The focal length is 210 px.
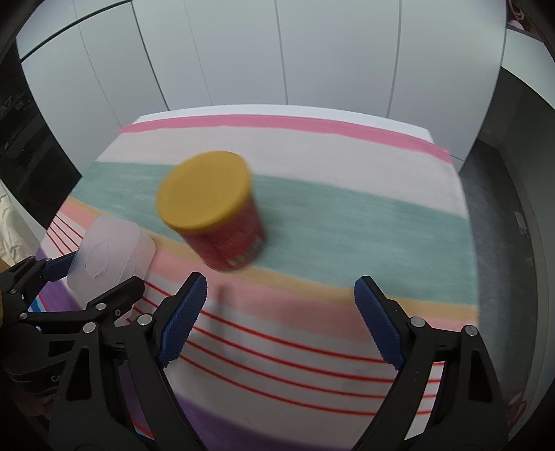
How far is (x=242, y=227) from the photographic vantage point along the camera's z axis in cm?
11.5

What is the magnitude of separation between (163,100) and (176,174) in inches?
58.24

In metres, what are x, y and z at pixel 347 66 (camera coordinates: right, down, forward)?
(0.271, -0.596, 0.648)

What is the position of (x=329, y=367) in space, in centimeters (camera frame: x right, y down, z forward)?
(3.0, 8.7, 10.0)

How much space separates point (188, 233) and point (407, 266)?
141mm

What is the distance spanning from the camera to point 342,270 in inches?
5.31

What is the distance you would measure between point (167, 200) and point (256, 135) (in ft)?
0.519

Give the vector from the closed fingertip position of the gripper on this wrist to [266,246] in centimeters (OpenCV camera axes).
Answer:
(-1.0, -1.7, 2.2)

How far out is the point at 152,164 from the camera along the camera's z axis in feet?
0.761

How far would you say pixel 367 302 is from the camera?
3.66 inches

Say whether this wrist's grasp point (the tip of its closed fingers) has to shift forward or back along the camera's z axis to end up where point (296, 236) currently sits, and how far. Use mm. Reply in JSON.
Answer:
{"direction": "forward", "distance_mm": 24}

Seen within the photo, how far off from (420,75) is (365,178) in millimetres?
764

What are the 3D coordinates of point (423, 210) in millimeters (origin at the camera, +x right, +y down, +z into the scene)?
(125, -7, 153)

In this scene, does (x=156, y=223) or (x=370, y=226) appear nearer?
(x=370, y=226)

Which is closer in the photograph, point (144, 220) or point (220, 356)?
point (220, 356)

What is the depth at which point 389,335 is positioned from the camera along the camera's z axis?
68 mm

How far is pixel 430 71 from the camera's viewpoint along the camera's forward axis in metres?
0.491

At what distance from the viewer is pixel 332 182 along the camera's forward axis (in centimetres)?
18.0

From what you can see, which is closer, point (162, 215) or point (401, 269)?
point (162, 215)

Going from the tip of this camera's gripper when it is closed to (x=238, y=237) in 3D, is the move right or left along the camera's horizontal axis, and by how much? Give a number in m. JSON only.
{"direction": "left", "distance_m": 0.024}

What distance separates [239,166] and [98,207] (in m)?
0.230

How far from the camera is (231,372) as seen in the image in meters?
0.103

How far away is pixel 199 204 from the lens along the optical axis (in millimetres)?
100

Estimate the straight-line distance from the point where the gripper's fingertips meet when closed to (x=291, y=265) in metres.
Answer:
0.015

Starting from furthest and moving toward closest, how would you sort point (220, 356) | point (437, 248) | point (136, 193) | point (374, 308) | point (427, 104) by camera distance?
1. point (427, 104)
2. point (136, 193)
3. point (437, 248)
4. point (220, 356)
5. point (374, 308)

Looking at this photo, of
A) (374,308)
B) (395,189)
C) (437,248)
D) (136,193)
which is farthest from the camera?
(136,193)

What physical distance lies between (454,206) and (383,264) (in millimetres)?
105
